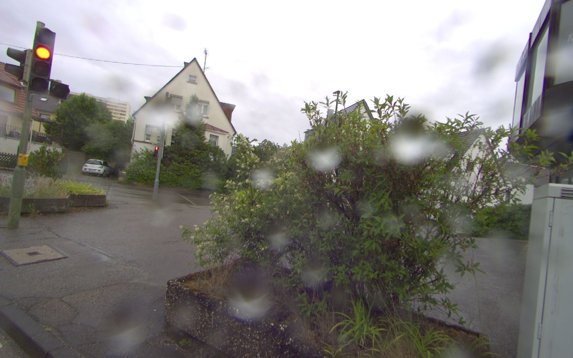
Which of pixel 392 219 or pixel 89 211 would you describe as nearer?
pixel 392 219

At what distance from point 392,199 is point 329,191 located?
1.94 ft

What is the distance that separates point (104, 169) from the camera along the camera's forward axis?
28.6 meters

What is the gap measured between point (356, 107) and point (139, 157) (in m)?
26.9

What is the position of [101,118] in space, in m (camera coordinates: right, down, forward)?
(-22.20, -7.00, 37.70)

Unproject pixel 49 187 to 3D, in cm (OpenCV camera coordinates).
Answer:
(-547, 19, 726)

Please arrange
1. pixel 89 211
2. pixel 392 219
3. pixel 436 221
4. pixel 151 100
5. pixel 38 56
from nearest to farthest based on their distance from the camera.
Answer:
pixel 392 219
pixel 436 221
pixel 38 56
pixel 89 211
pixel 151 100

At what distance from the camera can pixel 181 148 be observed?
2471cm

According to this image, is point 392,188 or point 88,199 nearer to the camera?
point 392,188

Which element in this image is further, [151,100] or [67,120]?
[67,120]

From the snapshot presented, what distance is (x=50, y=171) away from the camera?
7997mm

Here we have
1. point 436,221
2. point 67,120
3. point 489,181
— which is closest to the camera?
point 489,181

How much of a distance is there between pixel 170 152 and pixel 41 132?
34.2 m

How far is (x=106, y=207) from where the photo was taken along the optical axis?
355 inches

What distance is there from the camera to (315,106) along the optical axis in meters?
2.58

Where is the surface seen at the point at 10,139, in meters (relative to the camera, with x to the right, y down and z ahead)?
(-22.00, -2.99, 25.17)

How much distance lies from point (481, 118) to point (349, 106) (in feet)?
3.54

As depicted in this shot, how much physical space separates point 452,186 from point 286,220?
5.22ft

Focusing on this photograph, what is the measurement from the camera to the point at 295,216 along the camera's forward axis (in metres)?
2.74

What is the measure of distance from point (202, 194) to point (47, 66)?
1865 cm

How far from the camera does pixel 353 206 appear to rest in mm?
2233

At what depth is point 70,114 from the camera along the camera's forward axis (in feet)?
120

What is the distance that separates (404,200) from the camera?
208 centimetres
